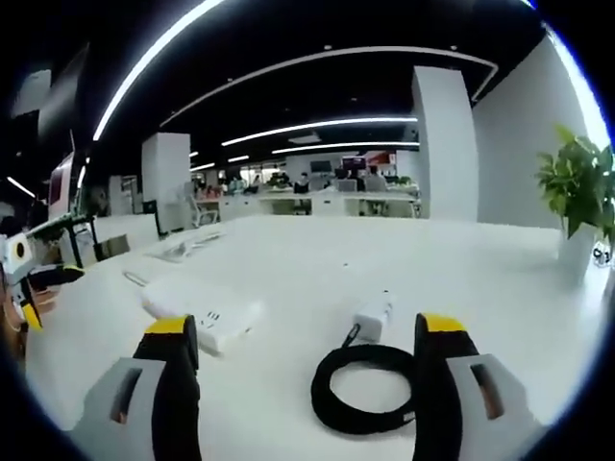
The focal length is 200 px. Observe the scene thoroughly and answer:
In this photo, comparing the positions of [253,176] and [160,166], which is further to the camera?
[253,176]

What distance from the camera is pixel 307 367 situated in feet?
0.504

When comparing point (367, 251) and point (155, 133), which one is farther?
point (155, 133)

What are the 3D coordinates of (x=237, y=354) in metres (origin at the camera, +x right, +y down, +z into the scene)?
(-0.069, 0.128, 0.168)

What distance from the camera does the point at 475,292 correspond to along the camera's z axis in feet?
0.727

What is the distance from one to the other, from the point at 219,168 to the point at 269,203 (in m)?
3.016

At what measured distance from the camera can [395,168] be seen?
15.397ft

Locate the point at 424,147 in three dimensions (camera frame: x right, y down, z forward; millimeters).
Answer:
(1622, -1125, 2275)

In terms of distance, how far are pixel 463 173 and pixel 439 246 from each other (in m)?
2.480

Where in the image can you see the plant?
[577, 193]

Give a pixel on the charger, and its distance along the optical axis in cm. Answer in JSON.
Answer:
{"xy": [372, 317], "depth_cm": 17.3}

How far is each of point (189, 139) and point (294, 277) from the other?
503.9 centimetres

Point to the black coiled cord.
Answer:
(363, 389)

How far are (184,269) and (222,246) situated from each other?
169 mm

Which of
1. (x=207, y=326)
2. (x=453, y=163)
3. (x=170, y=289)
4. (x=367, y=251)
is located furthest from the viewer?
(x=453, y=163)

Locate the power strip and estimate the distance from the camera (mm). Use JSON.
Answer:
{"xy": [204, 312], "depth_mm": 195}

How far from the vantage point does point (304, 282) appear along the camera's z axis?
0.326m

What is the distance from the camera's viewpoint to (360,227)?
71.5 centimetres

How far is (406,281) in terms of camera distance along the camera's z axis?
29.2cm

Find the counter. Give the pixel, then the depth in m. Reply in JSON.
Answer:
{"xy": [288, 279], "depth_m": 0.341}

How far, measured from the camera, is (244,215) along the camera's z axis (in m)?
2.822

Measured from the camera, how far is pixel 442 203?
2.206 m
